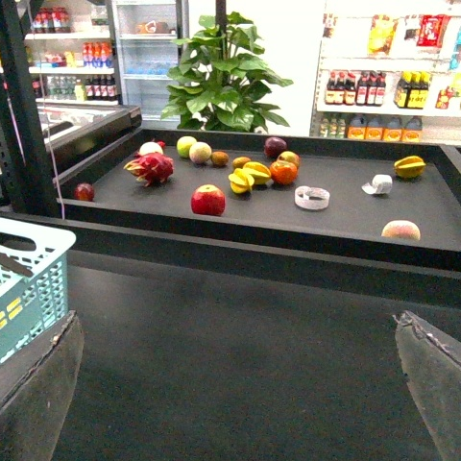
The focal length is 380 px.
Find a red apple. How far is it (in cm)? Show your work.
Pixel: (209, 197)
Edge pixels: (191, 200), (225, 200)
Span in pixels = 225 - 191 = 34 px
Real span ≈ 9.0 cm
Depth = focal length · real span / span in pixels = 380 · 9.0 / 34 = 100.6 cm
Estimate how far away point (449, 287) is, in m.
0.70
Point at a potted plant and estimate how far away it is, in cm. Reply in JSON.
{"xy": [224, 101], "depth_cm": 218.2}
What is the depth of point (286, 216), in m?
1.04
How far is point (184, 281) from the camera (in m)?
0.80
